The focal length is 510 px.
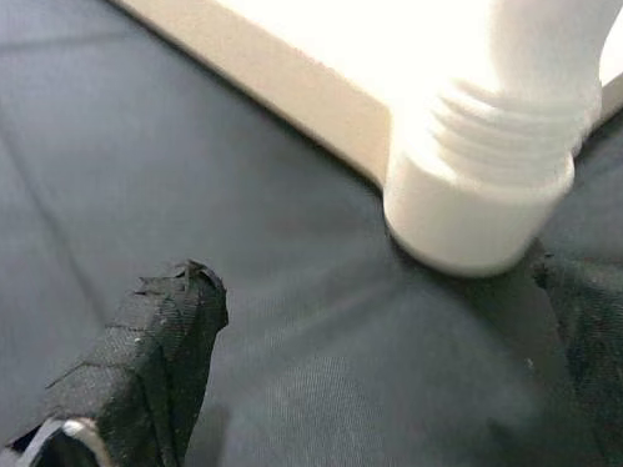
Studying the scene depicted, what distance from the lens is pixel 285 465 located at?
0.117 m

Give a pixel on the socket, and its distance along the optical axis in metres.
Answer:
(476,206), 0.139 metres

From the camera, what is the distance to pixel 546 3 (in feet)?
0.335

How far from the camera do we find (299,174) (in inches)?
7.40

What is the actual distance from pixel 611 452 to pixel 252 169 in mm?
146

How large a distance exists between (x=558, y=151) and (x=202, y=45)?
17.4 centimetres

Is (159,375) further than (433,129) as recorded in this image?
No

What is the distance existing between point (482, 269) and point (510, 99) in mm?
60

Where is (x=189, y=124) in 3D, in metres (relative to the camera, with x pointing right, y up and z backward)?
(-0.050, 0.044, -0.207)

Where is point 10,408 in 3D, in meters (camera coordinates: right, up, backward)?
(-0.070, -0.041, -0.120)

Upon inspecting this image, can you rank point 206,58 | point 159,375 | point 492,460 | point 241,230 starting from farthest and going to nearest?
point 206,58 > point 241,230 > point 492,460 > point 159,375

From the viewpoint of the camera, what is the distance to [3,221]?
16.1 centimetres

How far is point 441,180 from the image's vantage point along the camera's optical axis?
13.9 cm

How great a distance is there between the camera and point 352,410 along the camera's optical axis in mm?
127

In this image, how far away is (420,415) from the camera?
0.127 m

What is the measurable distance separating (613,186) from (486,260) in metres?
0.090

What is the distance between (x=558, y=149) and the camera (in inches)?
4.94

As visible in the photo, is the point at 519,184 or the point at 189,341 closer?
the point at 189,341
